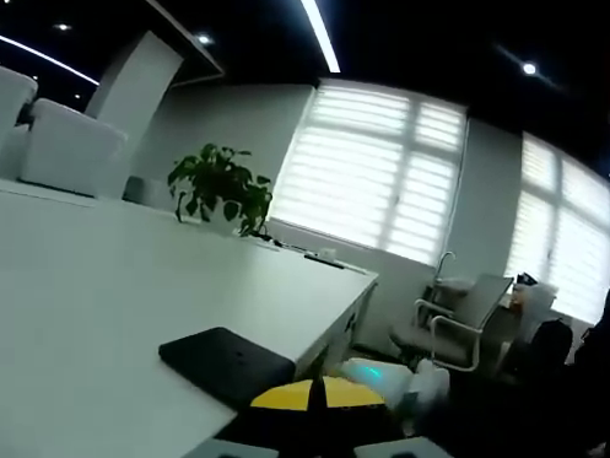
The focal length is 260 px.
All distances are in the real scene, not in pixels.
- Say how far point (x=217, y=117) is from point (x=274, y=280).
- About 11.0 ft.
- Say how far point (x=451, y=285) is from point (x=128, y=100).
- About 12.0 ft.
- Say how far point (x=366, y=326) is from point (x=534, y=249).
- About 6.3 ft.
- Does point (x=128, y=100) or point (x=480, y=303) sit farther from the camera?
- Point (x=128, y=100).
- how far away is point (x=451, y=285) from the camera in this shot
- About 5.9 ft.
